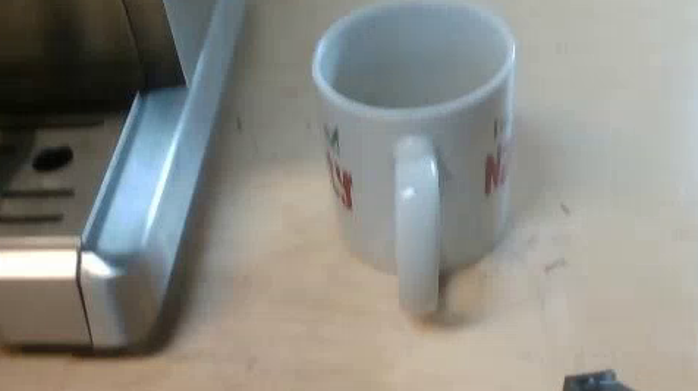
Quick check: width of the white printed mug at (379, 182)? ~76mm.
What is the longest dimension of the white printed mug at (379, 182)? ~134mm.
